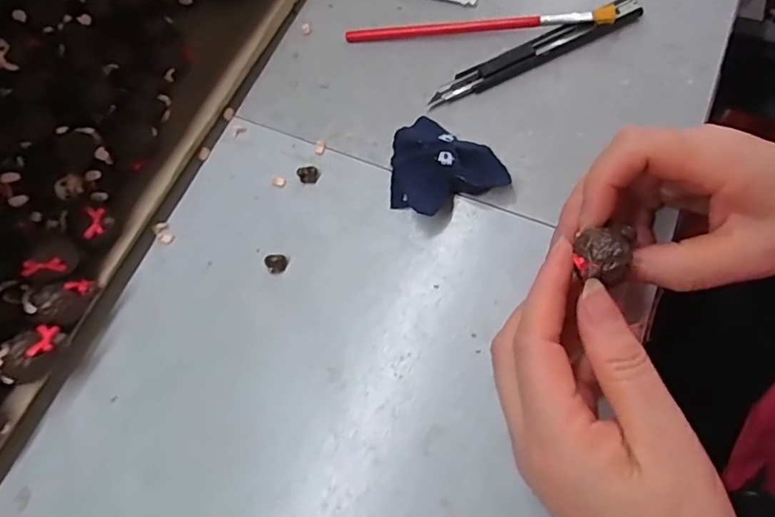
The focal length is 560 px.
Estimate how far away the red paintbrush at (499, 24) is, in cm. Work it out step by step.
Edge pixels: (346, 42), (619, 12)
Actual size parallel to the image plane ≈ 17.2 cm
Size in the image = √((619 − 346)² + (42 − 12)²) = 275 px
Depth = focal length × actual size ÷ size in the image = 560 × 17.2 ÷ 275 = 35.0 cm
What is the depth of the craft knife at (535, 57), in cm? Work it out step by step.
Edge pixels: (428, 102), (638, 4)
Actual size parallel to the image plane ≈ 14.0 cm
Size in the image = √((638 − 428)² + (102 − 4)²) = 232 px
Depth = focal length × actual size ÷ size in the image = 560 × 14.0 ÷ 232 = 33.8 cm
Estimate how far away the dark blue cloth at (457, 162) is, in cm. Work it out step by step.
Edge pixels: (390, 178), (512, 179)
Actual size parallel to the image plane ≈ 6.7 cm
Size in the image = √((512 − 390)² + (179 − 178)²) = 122 px
Depth = focal length × actual size ÷ size in the image = 560 × 6.7 ÷ 122 = 30.8 cm
